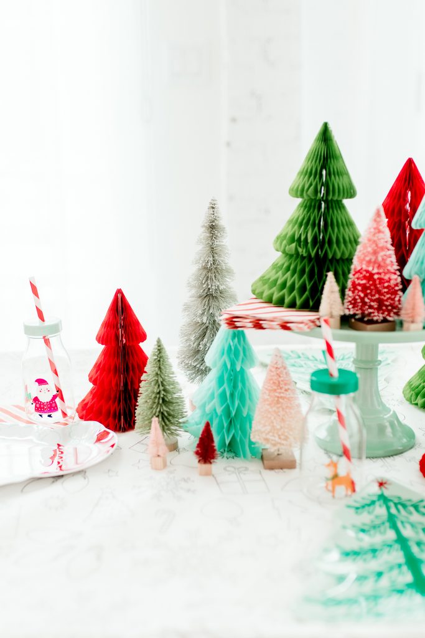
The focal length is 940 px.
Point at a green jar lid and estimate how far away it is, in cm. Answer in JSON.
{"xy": [334, 382], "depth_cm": 99.2}
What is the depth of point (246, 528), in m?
0.982
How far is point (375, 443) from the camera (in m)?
1.123
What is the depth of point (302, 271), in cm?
112.7
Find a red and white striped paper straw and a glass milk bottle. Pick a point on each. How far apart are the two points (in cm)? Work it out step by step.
Red and white striped paper straw: pixel (337, 397), depth ≈ 101.2 cm
Glass milk bottle: pixel (332, 439), depth ≈ 111.1 cm
Gap in the image plane ≈ 5.7 cm
Depth gap = 111.1 - 101.2 = 9.9 cm
Distance = √(gap in the image plane² + depth gap²) = √(5.7² + 9.9²) = 11.4 cm
